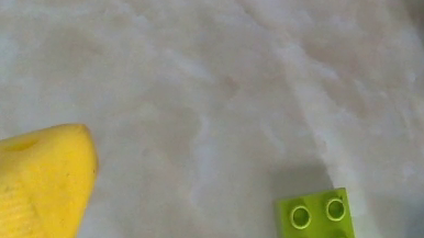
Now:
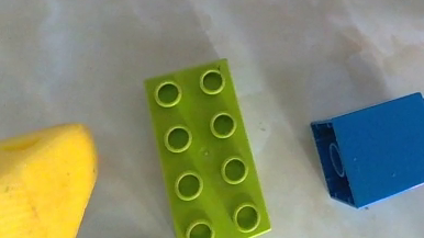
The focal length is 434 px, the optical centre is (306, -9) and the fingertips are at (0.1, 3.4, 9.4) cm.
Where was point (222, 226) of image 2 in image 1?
out of view
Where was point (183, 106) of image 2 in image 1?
[312, 230]
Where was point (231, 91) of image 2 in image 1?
[349, 219]
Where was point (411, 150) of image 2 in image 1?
out of view
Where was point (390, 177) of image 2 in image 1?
out of view
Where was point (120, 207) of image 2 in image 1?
out of view
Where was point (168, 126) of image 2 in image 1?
out of view
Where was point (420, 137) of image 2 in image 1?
out of view
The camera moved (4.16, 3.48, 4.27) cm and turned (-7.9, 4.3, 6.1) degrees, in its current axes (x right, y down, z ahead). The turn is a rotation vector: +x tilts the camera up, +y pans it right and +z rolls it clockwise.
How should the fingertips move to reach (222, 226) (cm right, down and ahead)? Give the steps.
Same point in image 1: out of view, so can't triangulate
Depth by eye ≈ 14.5 cm
Right of the camera ≈ -2.9 cm
Down from the camera ≈ 8.0 cm
Offset = (right, down, depth) - fingertips = (-2.9, 8.0, 14.5) - (0.1, 3.4, 9.4) = (-3.0, 4.6, 5.1) cm
Between the fingers? no
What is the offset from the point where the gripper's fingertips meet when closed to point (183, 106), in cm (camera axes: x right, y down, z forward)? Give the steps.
Same point in image 1: (312, 230)
Lens distortion: small
With the camera's turn undone = (312, 230) rotated by (7.9, -4.3, -6.1) degrees = (301, 157)
Parallax in x = 301 - 183 = 118 px
Pixels from centre = 301 - 306 = -5 px
Depth = (focal length * move right - pixels from centre * move ahead) / parallax = (434 * 4.16 - (-5) * 4.27) / 118 = (1805.44 - (-21.35)) / 118 = 1826.79 / 118 = 15.5 cm
Right of the camera = (x - centre x) * depth / focal length = (183 - 306) * 15.5 / 434 = -4.4 cm
Down from the camera = (y - centre y) * depth / focal length = (106 - (-9)) * 15.5 / 434 = 4.1 cm
Offset = (right, down, depth) - fingertips = (-4.4, 4.1, 15.5) - (0.1, 3.4, 9.4) = (-4.5, 0.7, 6.1) cm
Between the fingers? no
